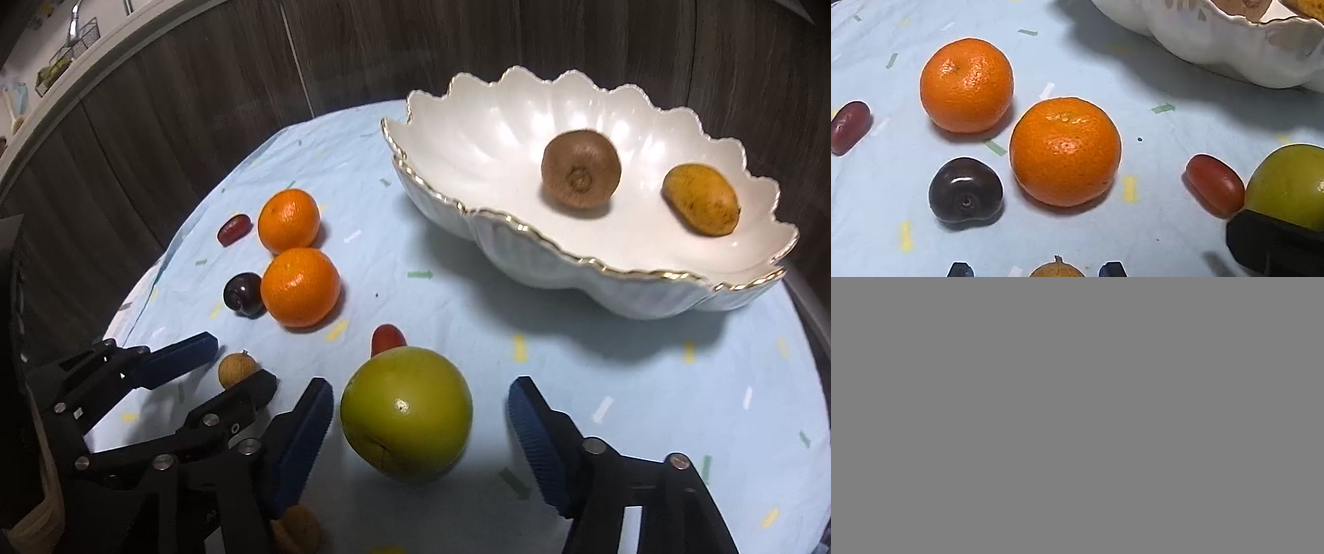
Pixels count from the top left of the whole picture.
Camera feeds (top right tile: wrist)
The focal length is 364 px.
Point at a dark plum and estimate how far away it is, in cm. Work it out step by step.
Pixel: (966, 191)
Edge pixels: (927, 193), (1002, 190)
Apparent span = √((1002 - 927)² + (193 - 190)²) = 75 px
Real span ≈ 3.0 cm
Distance from the camera = focal length × real span / apparent span = 364 × 3.0 / 75 = 14.6 cm
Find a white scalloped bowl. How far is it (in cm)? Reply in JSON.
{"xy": [1265, 54], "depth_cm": 13.7}
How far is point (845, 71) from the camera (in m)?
0.235
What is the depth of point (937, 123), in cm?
17.1
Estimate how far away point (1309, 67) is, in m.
0.130
